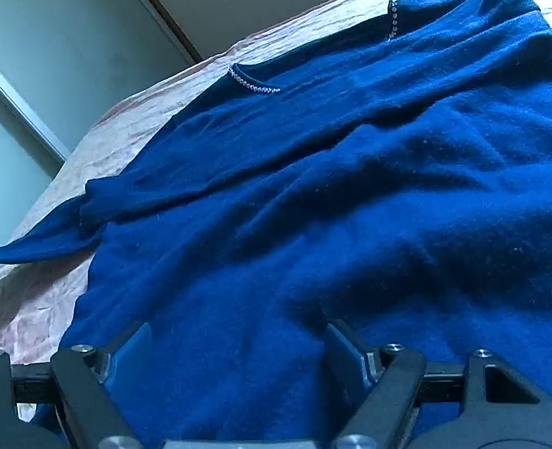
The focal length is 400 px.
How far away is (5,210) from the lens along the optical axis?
836 millimetres

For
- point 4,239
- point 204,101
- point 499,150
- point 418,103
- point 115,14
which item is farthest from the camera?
point 115,14

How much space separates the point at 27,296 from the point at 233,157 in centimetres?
27.6

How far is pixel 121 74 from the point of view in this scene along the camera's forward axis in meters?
1.231

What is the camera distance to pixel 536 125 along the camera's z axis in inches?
7.03

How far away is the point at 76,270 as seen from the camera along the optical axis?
1.176 ft

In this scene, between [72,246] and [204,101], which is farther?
[204,101]

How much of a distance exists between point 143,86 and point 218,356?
1317 mm

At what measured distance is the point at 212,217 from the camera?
25.6 cm

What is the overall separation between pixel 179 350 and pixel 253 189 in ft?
0.370

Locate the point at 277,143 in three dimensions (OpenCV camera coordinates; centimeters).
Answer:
(0.2, -6.3, 31.1)

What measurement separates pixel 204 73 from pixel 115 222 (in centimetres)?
35.0

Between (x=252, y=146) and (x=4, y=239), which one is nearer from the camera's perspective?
(x=252, y=146)

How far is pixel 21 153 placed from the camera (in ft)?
2.935

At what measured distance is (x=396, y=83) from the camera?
274mm

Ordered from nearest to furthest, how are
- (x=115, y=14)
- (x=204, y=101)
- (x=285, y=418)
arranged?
(x=285, y=418) → (x=204, y=101) → (x=115, y=14)

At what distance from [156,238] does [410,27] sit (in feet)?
0.995

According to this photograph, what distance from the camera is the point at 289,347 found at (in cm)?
17.1

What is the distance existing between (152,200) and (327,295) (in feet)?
0.718

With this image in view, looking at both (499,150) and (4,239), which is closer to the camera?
(499,150)

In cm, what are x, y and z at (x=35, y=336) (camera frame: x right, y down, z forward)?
(-22.0, 10.3, 31.3)

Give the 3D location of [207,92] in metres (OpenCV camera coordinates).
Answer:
(-0.079, -0.157, 0.456)

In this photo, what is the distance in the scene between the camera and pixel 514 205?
0.154 metres
